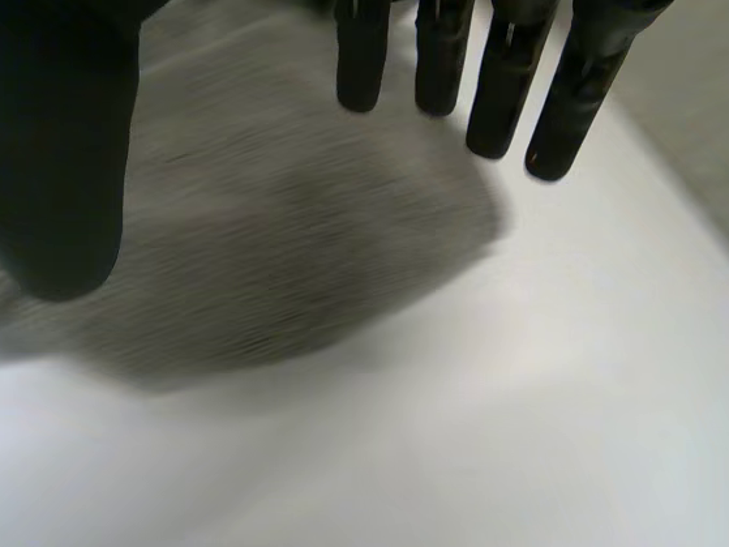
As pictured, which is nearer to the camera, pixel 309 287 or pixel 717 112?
pixel 309 287

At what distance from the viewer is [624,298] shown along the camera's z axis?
0.429 meters

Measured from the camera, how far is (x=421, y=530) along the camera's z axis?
0.234 m

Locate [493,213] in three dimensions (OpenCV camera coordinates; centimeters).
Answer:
(9.9, -4.6, 39.8)

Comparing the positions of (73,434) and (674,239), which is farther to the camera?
(674,239)

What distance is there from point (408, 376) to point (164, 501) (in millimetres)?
134

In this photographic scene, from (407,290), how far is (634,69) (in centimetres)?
56.4

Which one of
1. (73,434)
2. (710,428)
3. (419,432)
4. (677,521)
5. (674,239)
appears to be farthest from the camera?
(674,239)

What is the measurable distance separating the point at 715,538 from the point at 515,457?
15.4 cm

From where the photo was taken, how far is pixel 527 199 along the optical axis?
1.445 feet

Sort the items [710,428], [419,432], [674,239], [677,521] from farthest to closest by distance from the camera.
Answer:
[674,239] → [710,428] → [677,521] → [419,432]

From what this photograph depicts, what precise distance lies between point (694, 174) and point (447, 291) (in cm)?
48.5

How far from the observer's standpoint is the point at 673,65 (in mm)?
639

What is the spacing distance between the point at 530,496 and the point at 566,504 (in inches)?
0.99

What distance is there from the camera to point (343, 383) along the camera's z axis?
255mm

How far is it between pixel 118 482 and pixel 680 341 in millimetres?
435

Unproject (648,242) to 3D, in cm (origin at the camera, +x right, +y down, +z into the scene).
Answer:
(28.3, -3.1, 51.7)

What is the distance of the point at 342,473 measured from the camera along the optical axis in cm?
23.0

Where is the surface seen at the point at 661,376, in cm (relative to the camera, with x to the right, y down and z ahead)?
(22.4, 7.7, 39.3)

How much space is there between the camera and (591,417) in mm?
329

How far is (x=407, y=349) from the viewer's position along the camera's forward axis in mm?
286

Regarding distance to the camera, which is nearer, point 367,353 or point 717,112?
point 367,353

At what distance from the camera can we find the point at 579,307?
388 mm
